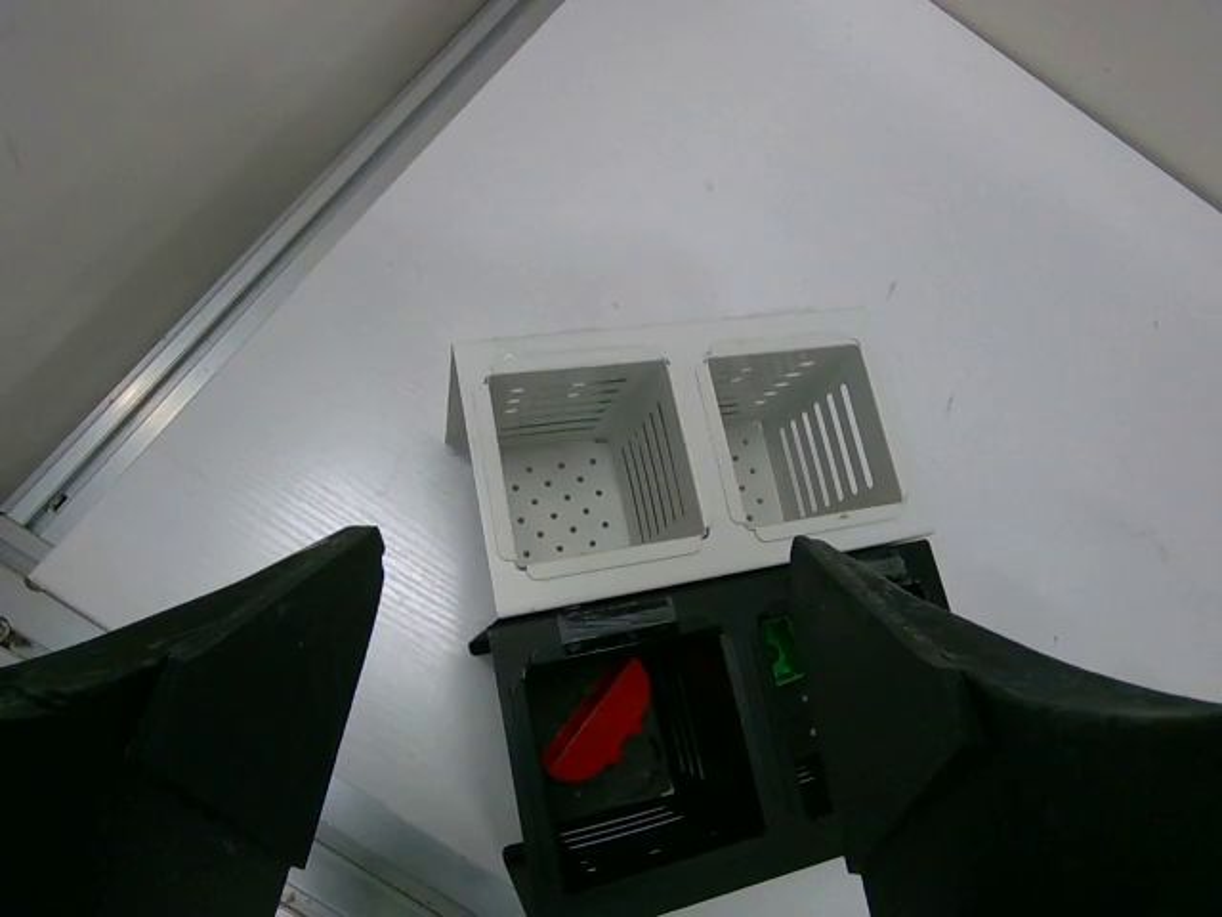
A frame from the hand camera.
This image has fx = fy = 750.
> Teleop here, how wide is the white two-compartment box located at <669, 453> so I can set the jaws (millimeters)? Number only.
104
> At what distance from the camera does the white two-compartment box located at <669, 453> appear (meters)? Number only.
0.317
